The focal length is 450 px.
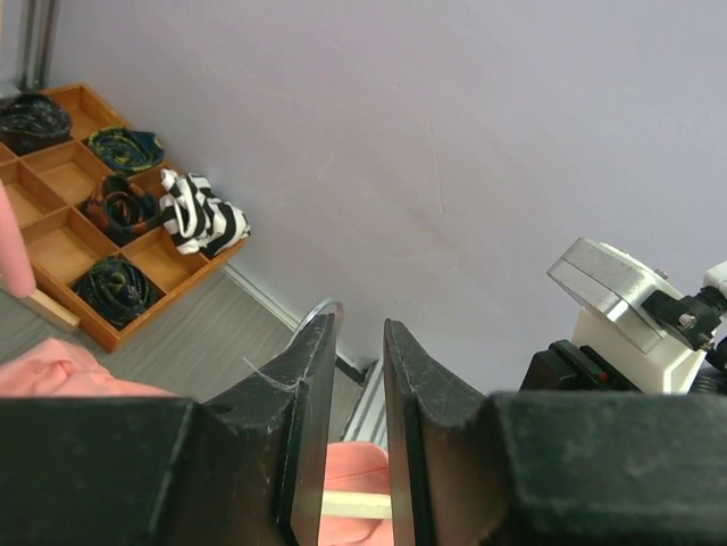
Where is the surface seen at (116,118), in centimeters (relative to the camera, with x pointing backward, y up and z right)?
(-68.5, 24.3, -38.4)

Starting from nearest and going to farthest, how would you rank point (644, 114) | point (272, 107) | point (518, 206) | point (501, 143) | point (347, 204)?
point (644, 114) < point (501, 143) < point (518, 206) < point (272, 107) < point (347, 204)

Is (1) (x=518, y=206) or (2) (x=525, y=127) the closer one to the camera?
(2) (x=525, y=127)

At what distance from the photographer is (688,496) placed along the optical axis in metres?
0.030

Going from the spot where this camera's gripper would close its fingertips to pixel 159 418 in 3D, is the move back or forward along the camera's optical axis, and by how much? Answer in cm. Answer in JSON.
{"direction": "back", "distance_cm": 11.6}

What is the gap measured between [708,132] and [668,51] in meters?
0.094

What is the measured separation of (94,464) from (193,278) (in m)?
0.625

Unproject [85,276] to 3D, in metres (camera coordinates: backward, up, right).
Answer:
(-0.522, -0.002, -0.329)

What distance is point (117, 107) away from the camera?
2.244 ft

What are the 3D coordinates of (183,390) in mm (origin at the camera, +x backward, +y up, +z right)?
(-578, -151, -235)

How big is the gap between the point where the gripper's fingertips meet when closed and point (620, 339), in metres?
0.131

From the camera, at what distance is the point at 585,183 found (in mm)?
518

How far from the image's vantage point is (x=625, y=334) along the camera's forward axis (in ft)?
0.604

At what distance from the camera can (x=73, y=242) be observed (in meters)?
0.584

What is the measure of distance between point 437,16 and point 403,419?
50.6 cm

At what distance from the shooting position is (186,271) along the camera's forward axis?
662 mm

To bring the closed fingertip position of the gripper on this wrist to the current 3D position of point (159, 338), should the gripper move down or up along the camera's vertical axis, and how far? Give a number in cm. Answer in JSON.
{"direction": "down", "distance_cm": 6.8}

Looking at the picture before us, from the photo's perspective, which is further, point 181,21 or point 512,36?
point 181,21

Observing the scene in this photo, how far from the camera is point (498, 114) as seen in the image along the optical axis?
50.8cm

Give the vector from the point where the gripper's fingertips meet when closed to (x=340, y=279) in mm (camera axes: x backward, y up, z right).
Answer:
(-580, 10, -35)

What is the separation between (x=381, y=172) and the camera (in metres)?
0.598

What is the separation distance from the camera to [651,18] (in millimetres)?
417

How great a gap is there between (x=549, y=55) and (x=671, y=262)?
11.46 inches

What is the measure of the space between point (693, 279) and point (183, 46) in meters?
0.718

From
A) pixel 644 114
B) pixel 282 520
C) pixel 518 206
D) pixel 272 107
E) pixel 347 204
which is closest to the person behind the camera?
pixel 282 520

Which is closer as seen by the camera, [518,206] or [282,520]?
[282,520]

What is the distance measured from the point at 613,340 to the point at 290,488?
0.195 m
